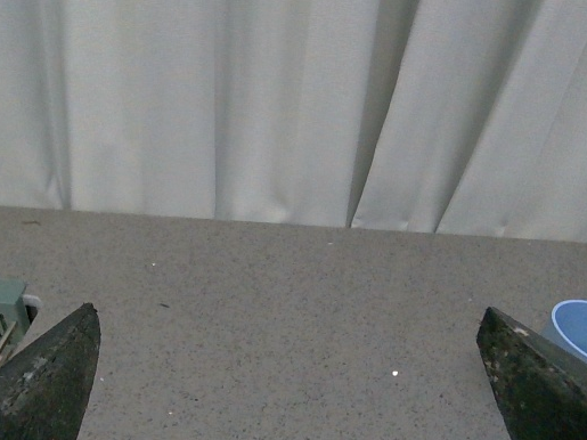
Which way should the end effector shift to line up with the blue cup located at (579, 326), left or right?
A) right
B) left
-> A)
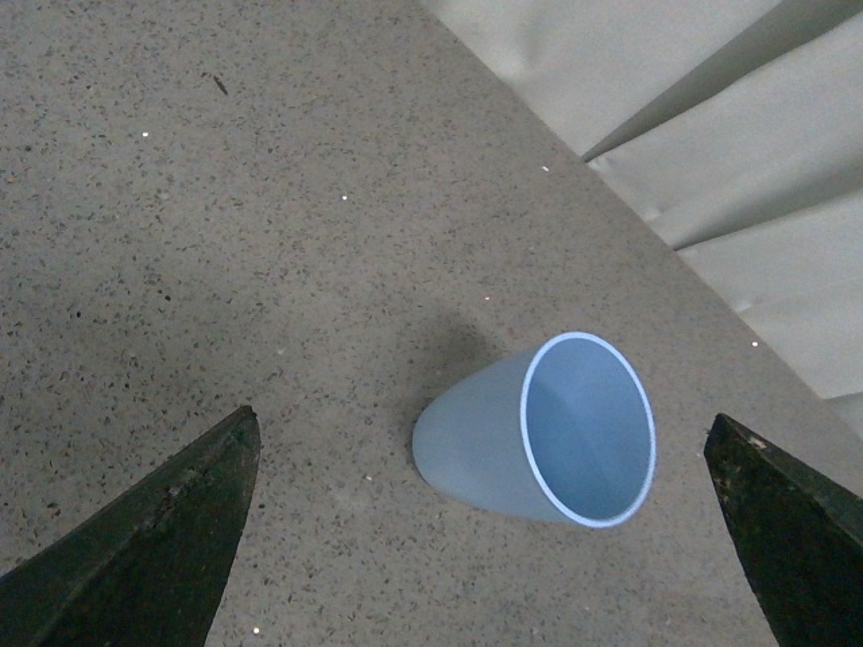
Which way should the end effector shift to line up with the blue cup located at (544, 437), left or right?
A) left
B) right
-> B)
